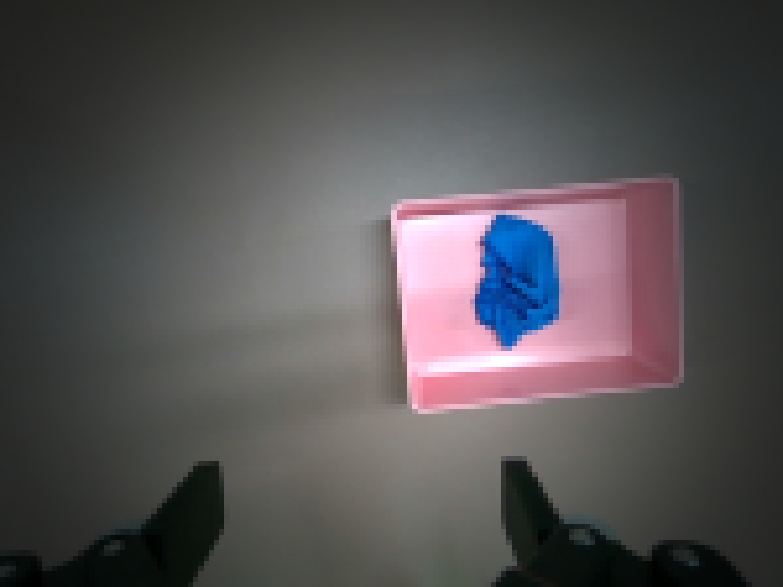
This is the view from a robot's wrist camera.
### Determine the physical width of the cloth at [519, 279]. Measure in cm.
9.4

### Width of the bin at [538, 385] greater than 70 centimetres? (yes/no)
No

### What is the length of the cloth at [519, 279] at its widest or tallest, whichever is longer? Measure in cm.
16.2

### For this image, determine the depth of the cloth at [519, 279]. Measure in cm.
59.2

